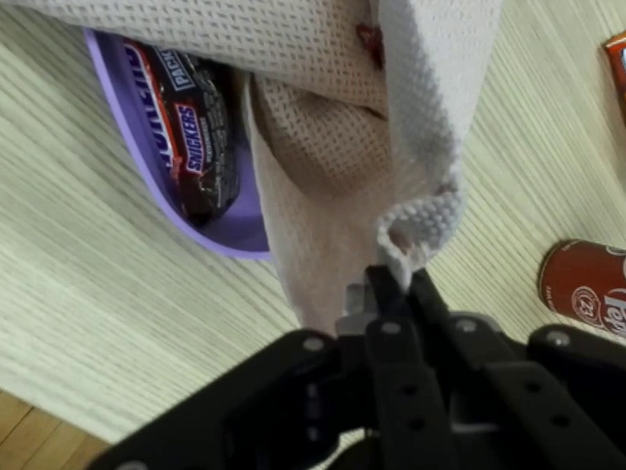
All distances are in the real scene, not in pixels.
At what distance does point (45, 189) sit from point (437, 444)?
213 millimetres

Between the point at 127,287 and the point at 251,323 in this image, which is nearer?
the point at 127,287

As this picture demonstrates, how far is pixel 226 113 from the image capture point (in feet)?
0.788

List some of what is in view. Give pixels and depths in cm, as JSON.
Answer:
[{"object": "purple bowl", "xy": [239, 226], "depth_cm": 27.0}]

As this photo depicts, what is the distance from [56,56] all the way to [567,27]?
0.315m

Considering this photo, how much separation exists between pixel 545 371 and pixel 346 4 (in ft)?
0.526

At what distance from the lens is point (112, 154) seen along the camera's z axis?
0.250 m

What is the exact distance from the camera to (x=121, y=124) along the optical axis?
8.62 inches

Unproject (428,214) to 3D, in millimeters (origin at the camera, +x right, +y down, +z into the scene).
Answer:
(33, -6, 161)

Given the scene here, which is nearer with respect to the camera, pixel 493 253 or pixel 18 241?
pixel 18 241

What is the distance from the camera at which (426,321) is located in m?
0.135

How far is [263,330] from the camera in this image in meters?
0.305

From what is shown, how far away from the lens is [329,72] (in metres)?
0.213

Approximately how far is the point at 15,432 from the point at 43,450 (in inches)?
2.52

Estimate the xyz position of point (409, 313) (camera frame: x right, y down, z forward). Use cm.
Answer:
(2.4, 2.0, 13.9)

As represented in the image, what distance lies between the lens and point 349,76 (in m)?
0.213

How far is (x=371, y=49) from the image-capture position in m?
0.213
